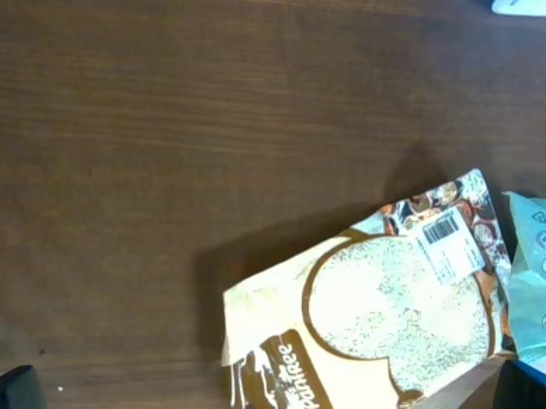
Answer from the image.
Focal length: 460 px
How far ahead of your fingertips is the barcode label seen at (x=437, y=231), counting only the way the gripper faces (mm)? 227
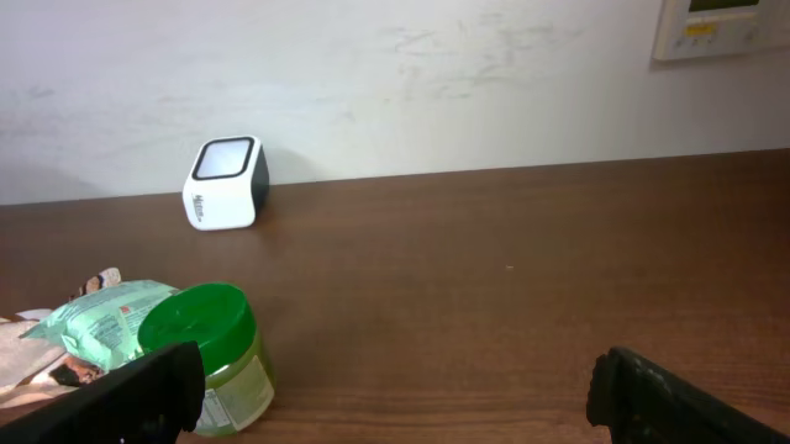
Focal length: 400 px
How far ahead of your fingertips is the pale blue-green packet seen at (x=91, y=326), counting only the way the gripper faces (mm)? 157
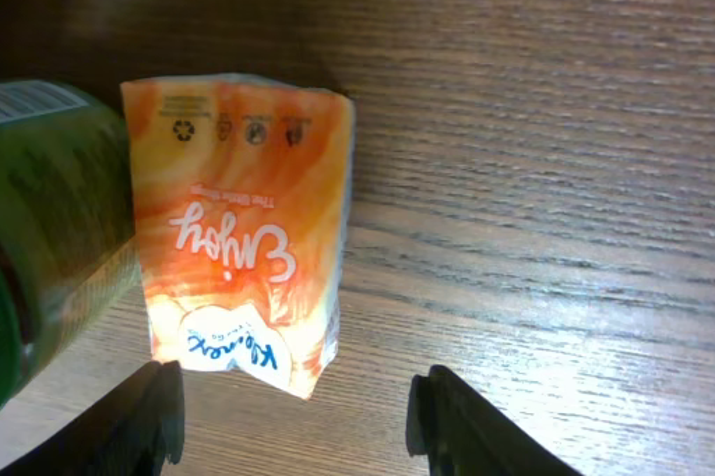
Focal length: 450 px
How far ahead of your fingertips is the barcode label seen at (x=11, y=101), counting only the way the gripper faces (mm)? 27
